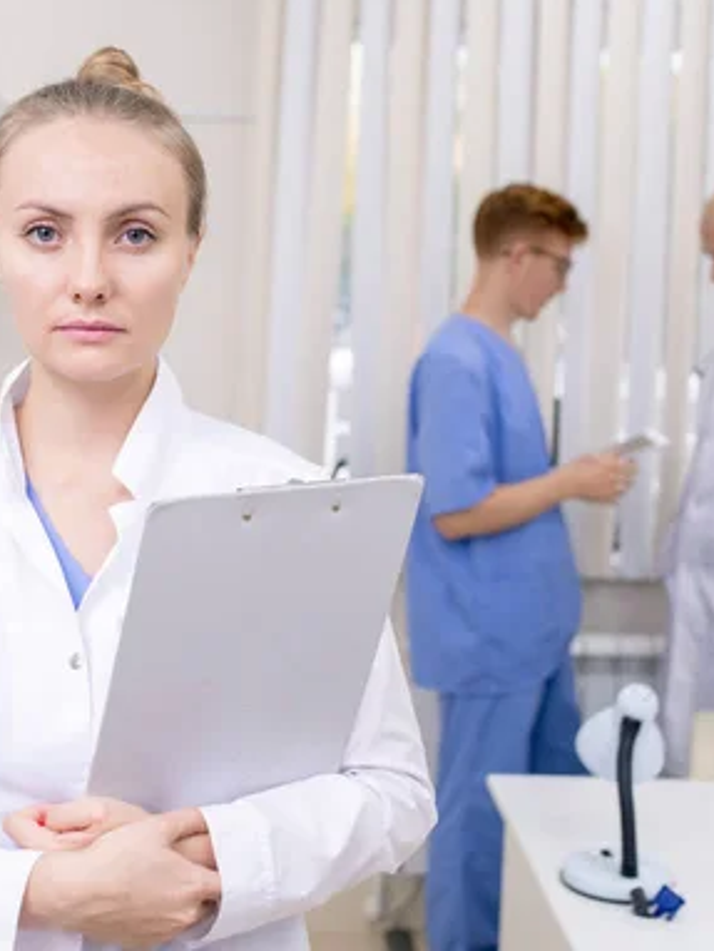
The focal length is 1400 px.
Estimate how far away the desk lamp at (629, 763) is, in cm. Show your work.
Opposite edges: (639, 682), (610, 903)
True span ≈ 27.3 cm
Span in pixels = √((639 − 610)² + (903 − 682)²) = 223 px
Distance = focal length × true span ÷ span in pixels = 1400 × 27.3 ÷ 223 = 171.4 cm
